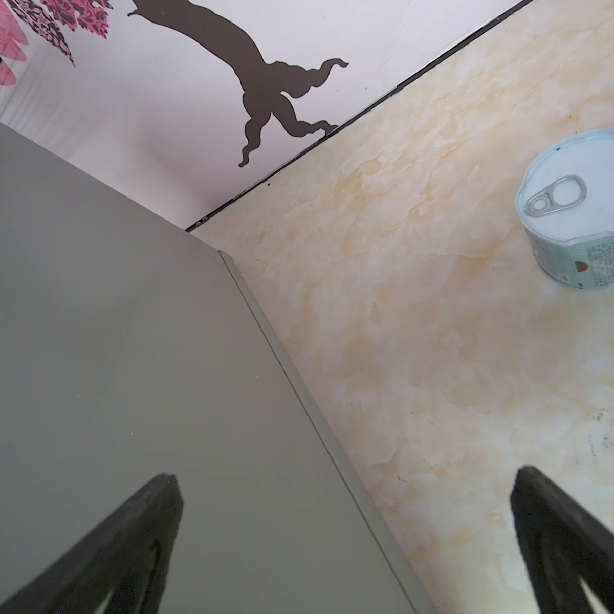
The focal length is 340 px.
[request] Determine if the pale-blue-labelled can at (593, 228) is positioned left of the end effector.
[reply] no
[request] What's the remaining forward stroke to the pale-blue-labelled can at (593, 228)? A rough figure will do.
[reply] 0.12 metres
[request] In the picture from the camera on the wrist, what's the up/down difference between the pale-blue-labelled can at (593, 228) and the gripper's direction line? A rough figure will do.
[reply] up by 0.03 metres
